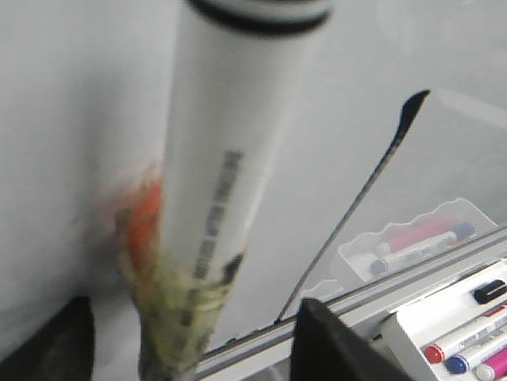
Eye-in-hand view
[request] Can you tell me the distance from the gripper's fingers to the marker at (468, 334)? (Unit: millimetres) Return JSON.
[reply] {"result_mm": 426}
